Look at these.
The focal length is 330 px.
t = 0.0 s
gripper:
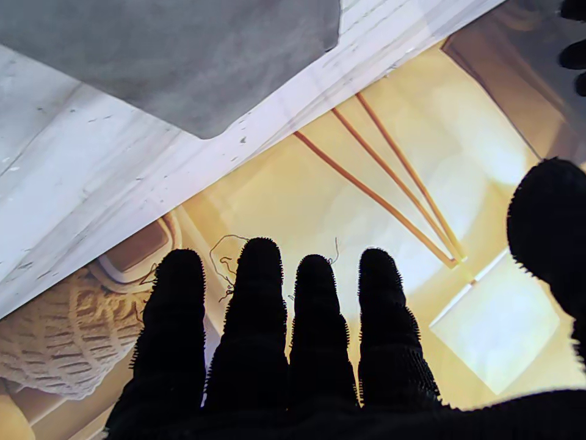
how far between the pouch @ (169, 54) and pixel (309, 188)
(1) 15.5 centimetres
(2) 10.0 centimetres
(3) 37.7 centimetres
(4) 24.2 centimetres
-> (3) 37.7 centimetres
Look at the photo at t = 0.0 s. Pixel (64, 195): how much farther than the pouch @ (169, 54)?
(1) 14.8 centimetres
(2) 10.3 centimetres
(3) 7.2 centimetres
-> (3) 7.2 centimetres
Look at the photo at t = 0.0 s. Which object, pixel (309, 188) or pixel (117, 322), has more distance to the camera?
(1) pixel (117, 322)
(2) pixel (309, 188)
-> (2) pixel (309, 188)
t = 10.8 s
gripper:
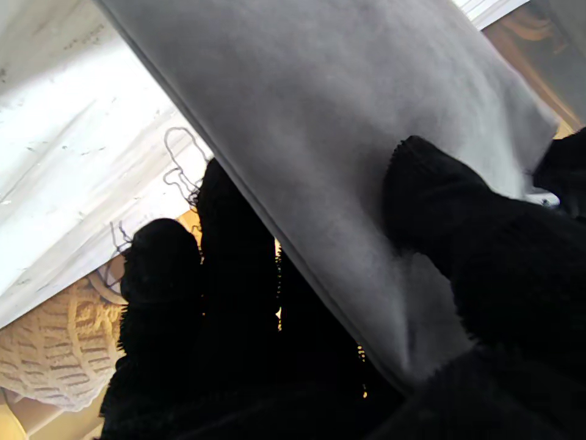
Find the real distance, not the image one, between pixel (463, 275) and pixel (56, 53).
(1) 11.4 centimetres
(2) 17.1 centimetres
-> (2) 17.1 centimetres
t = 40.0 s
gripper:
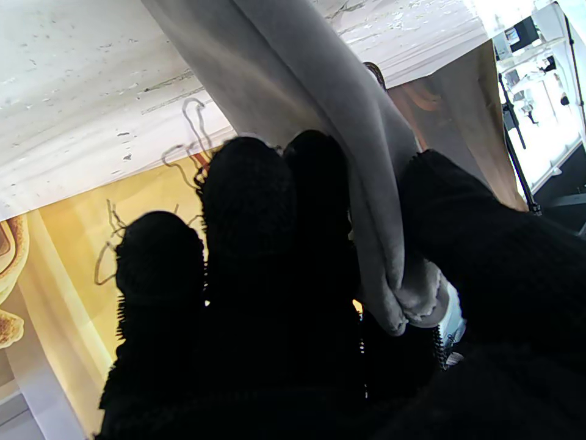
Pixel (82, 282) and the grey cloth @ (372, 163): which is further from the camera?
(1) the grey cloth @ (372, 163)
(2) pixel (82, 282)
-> (2) pixel (82, 282)
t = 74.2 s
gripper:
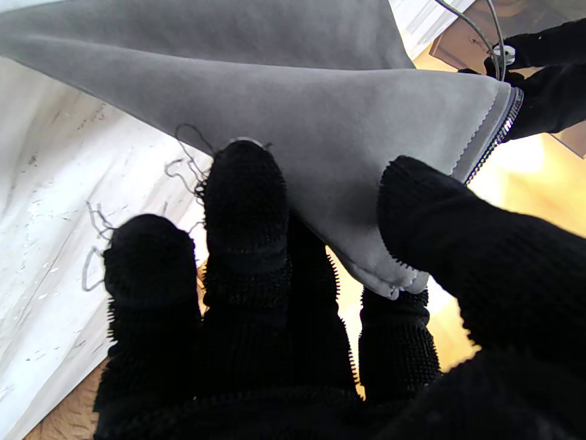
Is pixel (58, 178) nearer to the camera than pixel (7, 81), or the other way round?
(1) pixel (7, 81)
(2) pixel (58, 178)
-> (1) pixel (7, 81)
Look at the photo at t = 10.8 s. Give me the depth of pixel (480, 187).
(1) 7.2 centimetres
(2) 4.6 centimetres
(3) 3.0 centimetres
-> (1) 7.2 centimetres
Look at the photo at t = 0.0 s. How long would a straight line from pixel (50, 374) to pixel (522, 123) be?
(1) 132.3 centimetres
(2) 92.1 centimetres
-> (2) 92.1 centimetres
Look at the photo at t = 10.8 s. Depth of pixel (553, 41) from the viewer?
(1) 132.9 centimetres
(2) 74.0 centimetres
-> (2) 74.0 centimetres
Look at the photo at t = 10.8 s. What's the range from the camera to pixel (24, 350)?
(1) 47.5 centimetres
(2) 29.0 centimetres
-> (1) 47.5 centimetres
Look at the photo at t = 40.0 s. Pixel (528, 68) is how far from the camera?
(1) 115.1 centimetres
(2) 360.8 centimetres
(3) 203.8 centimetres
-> (2) 360.8 centimetres
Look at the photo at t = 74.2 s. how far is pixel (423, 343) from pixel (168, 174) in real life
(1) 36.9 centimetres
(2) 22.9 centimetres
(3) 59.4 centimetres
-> (2) 22.9 centimetres
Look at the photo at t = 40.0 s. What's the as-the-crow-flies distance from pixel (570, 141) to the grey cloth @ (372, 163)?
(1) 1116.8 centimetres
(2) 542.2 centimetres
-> (2) 542.2 centimetres
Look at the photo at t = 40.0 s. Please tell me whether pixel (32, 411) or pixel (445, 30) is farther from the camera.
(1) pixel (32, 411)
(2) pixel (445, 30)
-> (2) pixel (445, 30)
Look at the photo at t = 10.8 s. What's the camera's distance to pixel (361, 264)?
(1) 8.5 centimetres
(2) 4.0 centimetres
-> (1) 8.5 centimetres
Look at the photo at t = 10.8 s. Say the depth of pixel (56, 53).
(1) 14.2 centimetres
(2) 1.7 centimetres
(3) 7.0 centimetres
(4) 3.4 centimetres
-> (1) 14.2 centimetres
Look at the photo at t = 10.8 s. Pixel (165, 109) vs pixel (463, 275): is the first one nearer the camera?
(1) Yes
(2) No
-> (2) No
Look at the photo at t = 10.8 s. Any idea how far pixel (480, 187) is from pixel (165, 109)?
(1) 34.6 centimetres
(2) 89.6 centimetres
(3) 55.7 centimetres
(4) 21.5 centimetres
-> (4) 21.5 centimetres
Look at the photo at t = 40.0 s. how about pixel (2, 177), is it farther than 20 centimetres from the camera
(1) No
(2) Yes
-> (2) Yes
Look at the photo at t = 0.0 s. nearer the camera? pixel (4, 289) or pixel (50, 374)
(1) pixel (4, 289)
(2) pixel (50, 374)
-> (1) pixel (4, 289)
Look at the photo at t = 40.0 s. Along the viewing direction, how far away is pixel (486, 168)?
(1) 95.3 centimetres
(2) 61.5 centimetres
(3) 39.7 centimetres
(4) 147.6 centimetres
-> (1) 95.3 centimetres
